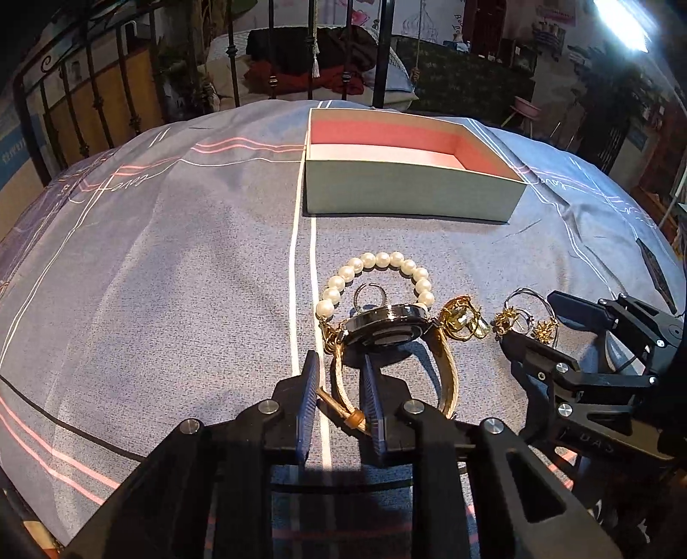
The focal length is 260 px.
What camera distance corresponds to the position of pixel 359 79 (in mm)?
1063

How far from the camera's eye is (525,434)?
3.83 inches

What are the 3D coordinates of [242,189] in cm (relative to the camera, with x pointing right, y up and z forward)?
(-9.1, 9.1, 21.5)

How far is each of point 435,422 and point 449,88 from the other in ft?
8.948

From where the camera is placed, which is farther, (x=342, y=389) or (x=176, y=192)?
(x=176, y=192)

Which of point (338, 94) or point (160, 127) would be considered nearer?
point (160, 127)

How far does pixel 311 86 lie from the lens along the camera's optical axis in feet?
2.044

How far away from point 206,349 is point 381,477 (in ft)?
0.341

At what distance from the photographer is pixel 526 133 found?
6.612ft

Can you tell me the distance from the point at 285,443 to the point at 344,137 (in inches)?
12.50

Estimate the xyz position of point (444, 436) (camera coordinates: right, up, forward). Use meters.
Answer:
(0.028, -0.041, 0.062)

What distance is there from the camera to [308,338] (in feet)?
0.436

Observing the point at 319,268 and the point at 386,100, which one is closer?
the point at 319,268

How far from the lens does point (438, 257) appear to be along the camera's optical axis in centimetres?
17.8

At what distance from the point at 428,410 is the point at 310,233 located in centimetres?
14.6

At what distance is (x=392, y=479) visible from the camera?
0.087 metres

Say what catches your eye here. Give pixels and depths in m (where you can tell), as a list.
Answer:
- watch strap [343,386]: 0.106 m
- wristwatch [389,328]: 0.108 m
- pearl bracelet [373,262]
- dark phone [652,267]

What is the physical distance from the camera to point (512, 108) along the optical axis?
183.9 cm
